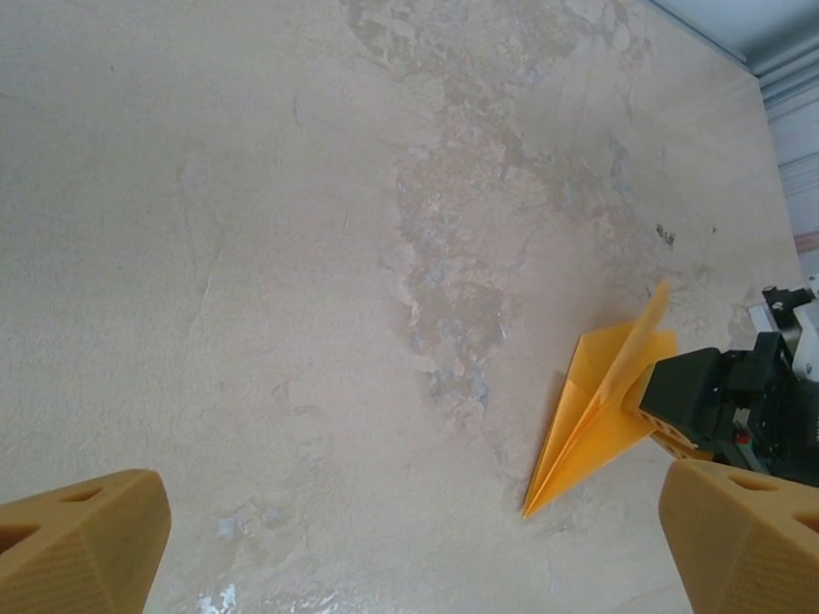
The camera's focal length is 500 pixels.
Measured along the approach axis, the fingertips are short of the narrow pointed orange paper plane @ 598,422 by 20.4 cm.
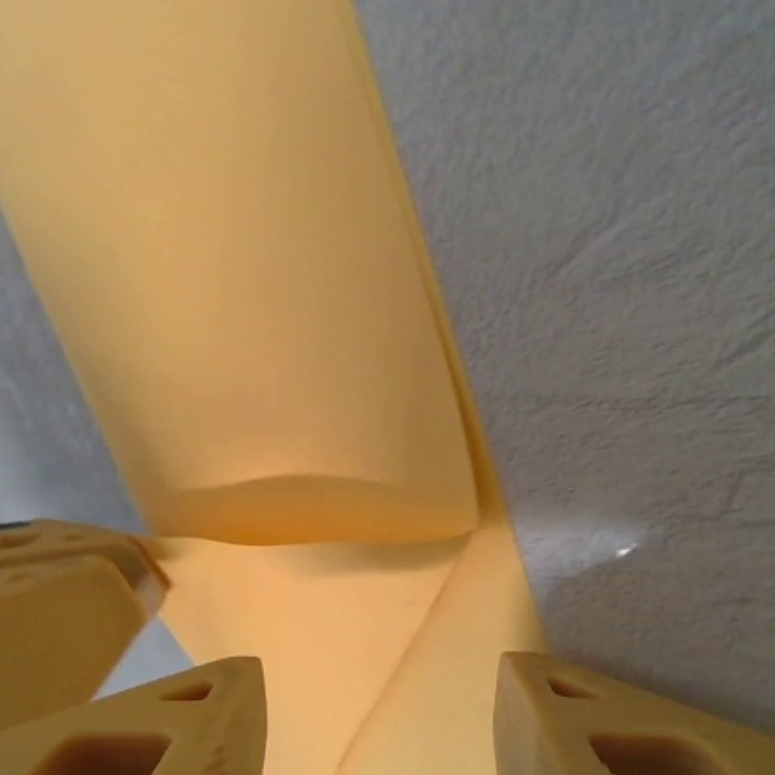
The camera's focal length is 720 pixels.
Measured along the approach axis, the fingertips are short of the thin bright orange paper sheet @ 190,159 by 3.8 cm.
